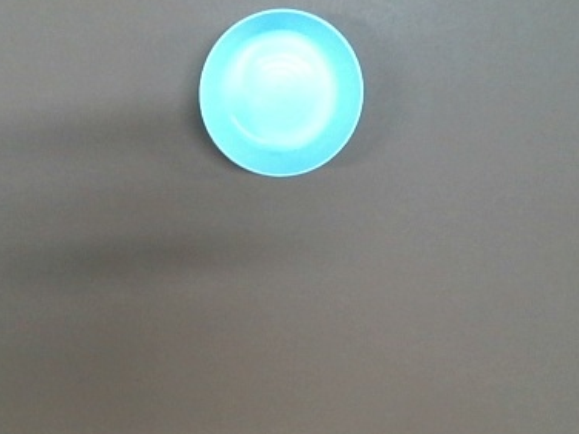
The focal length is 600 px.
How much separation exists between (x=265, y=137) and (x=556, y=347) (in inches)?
12.85

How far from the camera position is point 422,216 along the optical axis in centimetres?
51.8

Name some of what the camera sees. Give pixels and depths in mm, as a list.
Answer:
- blue bowl (282, 91): 480 mm

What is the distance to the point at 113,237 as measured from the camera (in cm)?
50.9

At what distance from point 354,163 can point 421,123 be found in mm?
62

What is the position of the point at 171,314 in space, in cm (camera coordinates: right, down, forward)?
(-10.7, 8.9, 53.1)

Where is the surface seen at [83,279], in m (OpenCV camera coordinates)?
(-0.184, 0.056, 0.518)

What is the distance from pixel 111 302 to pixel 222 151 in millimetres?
178

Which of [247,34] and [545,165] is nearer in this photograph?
[247,34]

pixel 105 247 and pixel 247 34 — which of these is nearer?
pixel 247 34

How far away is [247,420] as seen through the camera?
0.56 m

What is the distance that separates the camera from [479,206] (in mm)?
517

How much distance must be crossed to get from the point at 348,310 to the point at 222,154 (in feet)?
0.58

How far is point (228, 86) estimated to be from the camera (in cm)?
47.4

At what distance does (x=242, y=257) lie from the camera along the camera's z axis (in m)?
0.52

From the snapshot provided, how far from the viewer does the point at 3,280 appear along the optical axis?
20.28 inches

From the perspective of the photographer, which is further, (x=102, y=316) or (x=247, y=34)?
(x=102, y=316)

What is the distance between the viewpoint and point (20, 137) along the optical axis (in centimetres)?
48.2
